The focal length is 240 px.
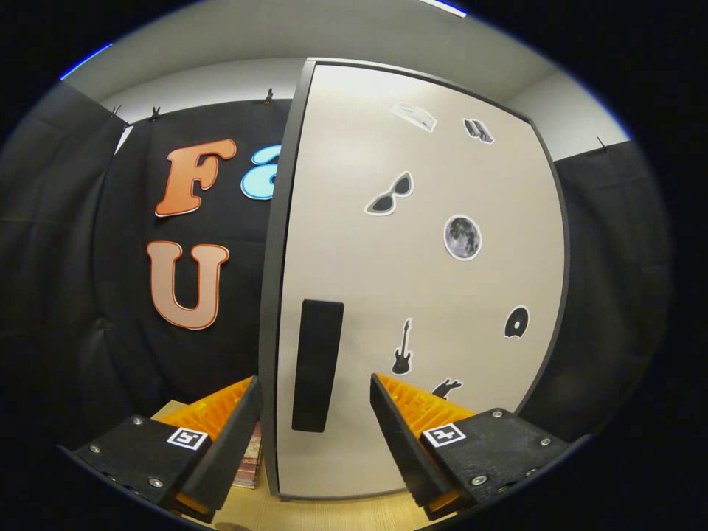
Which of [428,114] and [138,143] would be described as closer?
[428,114]

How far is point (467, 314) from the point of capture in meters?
0.221

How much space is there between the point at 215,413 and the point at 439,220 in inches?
9.51

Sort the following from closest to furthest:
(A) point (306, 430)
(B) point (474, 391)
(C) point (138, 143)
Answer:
(A) point (306, 430)
(B) point (474, 391)
(C) point (138, 143)

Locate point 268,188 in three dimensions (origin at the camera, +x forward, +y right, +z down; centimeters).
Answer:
(67.2, -26.0, -28.0)

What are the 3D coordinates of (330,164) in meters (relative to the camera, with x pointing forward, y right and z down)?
(0.205, -0.019, -0.110)

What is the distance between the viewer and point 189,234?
621mm

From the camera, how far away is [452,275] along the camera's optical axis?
0.717ft

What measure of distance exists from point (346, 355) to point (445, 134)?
0.968ft

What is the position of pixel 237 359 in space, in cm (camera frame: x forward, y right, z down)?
(64.4, -36.8, 35.3)

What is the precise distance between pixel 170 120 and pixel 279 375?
1180 millimetres

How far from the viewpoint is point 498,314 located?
0.227 metres

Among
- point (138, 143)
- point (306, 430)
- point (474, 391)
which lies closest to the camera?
point (306, 430)

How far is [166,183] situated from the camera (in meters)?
0.604

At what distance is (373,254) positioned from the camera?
20.8cm

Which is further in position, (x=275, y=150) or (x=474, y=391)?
(x=275, y=150)

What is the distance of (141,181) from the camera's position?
57.9 centimetres

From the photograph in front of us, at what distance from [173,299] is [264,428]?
662mm

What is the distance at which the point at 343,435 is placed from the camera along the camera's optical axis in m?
0.204

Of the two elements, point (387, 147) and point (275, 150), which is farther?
point (275, 150)

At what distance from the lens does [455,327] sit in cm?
21.9

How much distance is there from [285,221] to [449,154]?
0.198 metres

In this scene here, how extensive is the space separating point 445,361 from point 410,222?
0.536ft
